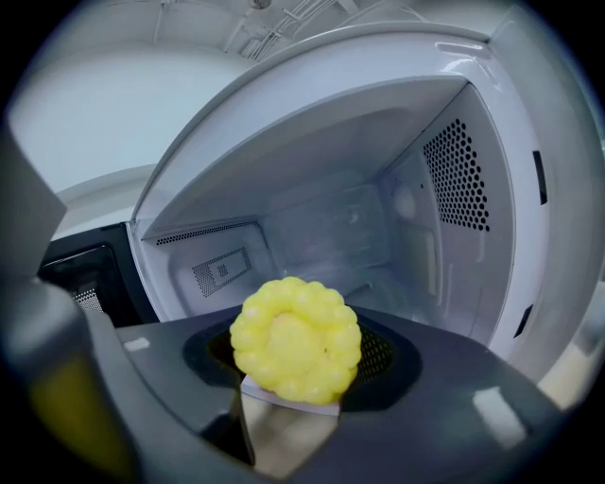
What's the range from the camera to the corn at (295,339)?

60 mm

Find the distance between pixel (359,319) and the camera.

71 mm

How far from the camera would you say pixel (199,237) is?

204 mm

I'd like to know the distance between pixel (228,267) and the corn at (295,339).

258 mm

